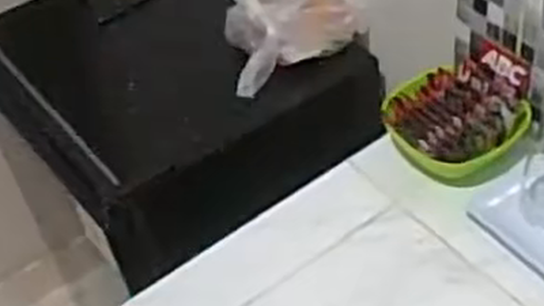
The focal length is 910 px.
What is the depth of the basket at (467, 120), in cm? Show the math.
Edges: (393, 143), (530, 68)
True span ≈ 18.0 cm
Span in pixels = √((530 − 393)² + (143 − 68)²) = 156 px
Distance = focal length × true span / span in pixels = 910 × 18.0 / 156 = 105.0 cm
